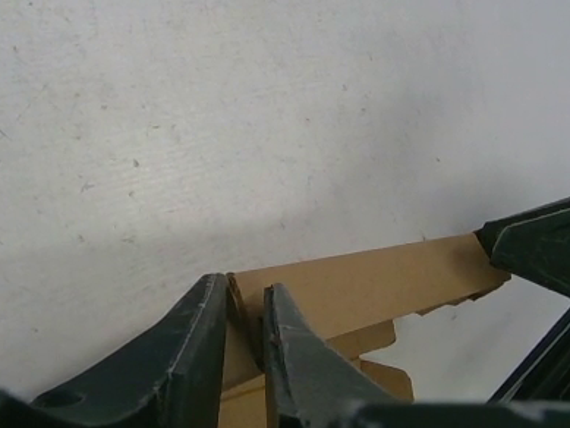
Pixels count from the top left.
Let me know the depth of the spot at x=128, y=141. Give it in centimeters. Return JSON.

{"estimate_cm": 22.8}

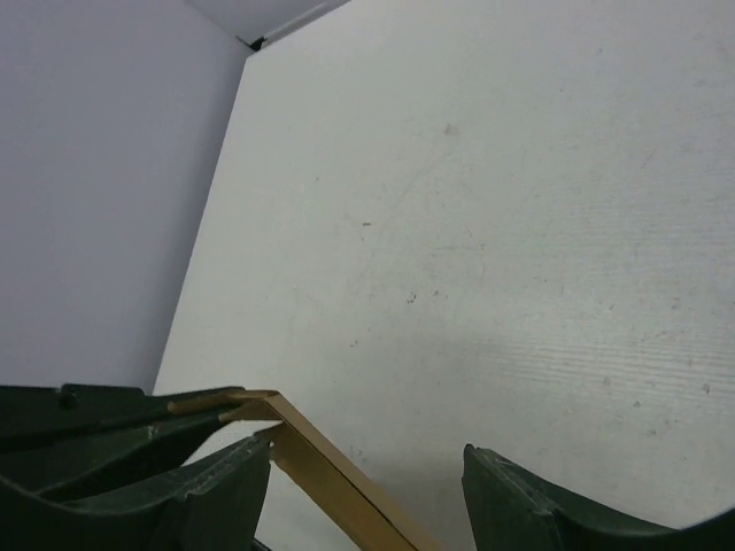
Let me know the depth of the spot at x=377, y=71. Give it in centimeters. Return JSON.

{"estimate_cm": 52.6}

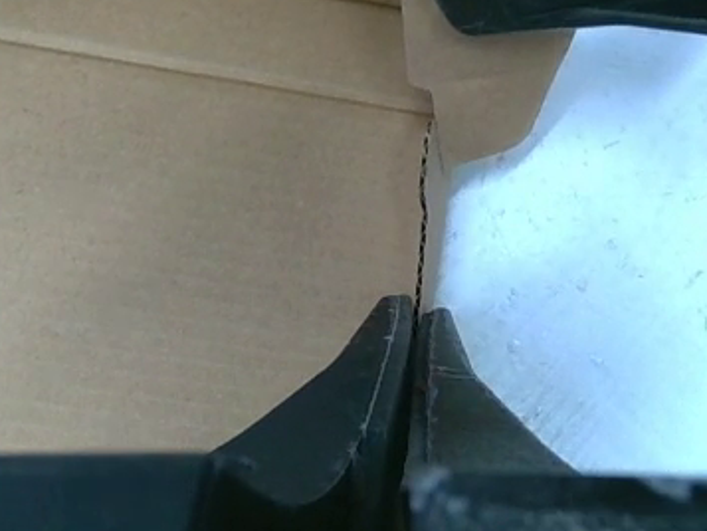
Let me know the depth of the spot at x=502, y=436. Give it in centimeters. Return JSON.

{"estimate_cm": 8.4}

